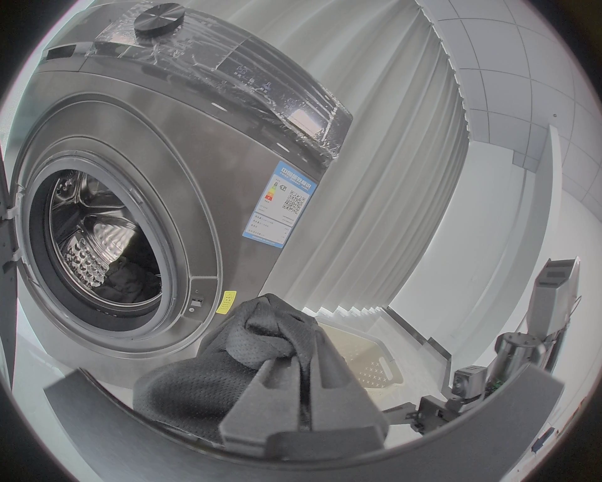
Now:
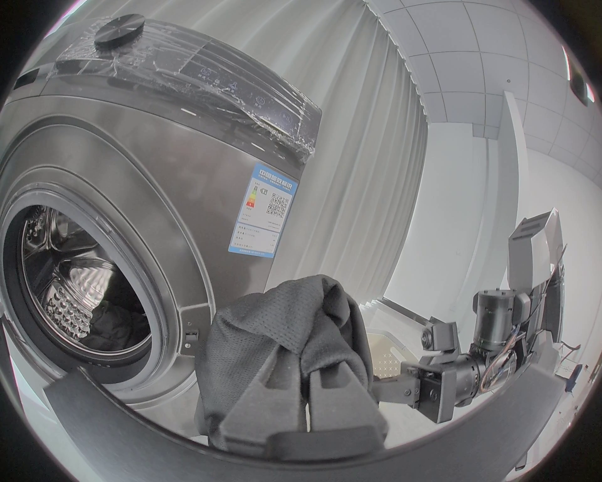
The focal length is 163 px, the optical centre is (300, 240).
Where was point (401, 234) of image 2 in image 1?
[420, 248]
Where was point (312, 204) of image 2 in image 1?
[335, 201]
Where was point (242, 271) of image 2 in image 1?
[252, 255]
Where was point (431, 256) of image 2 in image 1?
[445, 277]
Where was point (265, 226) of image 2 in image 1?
[279, 219]
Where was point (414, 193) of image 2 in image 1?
[442, 208]
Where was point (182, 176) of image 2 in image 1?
[211, 165]
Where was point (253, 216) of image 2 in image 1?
[270, 209]
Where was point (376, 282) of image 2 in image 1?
[385, 290]
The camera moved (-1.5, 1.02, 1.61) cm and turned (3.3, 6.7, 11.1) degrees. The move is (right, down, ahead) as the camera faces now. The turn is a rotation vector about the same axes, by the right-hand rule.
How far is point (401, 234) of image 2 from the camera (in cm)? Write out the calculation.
Same point in image 1: (420, 248)
Lens distortion: too large to triangulate
Depth ≈ 182.3 cm
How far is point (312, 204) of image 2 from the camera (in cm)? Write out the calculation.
Same point in image 1: (335, 201)
Lens distortion: small
Without the rotation = (335, 201) rotated by (-3.3, -6.7, -11.1) degrees = (308, 207)
Disparity in x = 308 − 312 = -4 px, too small to triangulate
Depth ≈ 81.3 cm
